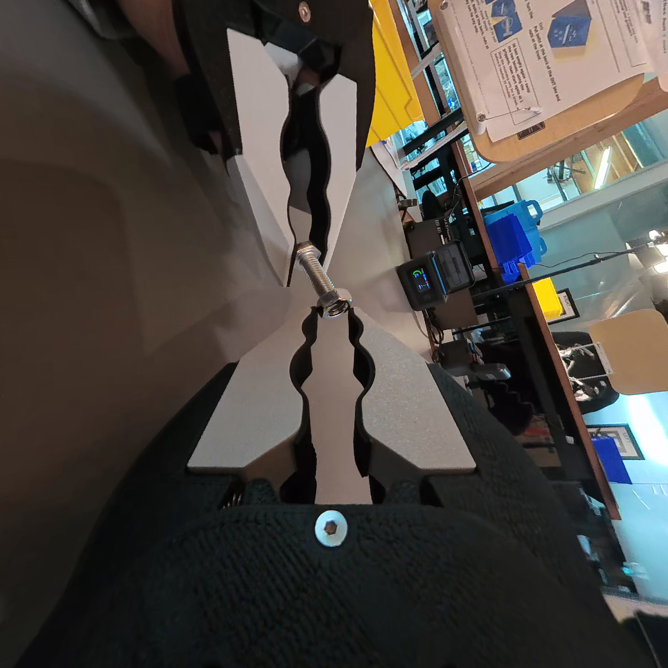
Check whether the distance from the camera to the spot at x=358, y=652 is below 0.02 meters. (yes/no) no
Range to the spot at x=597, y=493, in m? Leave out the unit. 1.22
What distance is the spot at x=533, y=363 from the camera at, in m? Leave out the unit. 1.41
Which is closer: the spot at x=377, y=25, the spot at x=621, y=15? spot at x=377, y=25
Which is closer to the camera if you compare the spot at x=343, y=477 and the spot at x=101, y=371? spot at x=101, y=371
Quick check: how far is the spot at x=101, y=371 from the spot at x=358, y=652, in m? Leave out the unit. 0.12
